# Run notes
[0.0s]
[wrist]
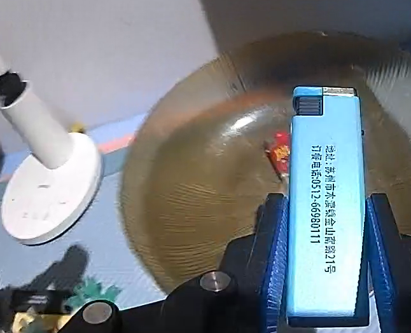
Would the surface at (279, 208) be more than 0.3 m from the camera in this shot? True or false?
false
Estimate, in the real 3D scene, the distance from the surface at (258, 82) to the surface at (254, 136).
Roughly 0.054 m in a straight line.
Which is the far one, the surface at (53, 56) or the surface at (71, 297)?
Looks like the surface at (53, 56).
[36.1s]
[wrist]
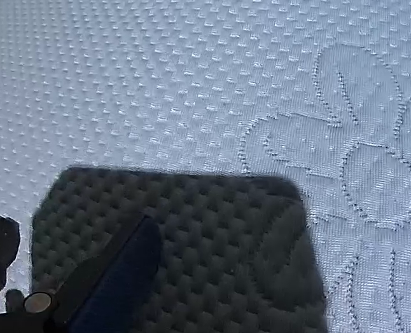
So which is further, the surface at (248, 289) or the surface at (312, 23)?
Looks like the surface at (312, 23).
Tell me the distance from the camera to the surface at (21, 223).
Somewhere near 0.142 m.
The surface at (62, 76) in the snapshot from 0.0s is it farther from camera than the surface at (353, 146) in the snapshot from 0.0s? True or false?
true
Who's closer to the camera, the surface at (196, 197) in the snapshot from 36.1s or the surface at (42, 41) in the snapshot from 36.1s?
The surface at (196, 197) in the snapshot from 36.1s is in front.
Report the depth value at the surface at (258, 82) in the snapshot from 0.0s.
The surface at (258, 82) in the snapshot from 0.0s sits about 0.387 m away.
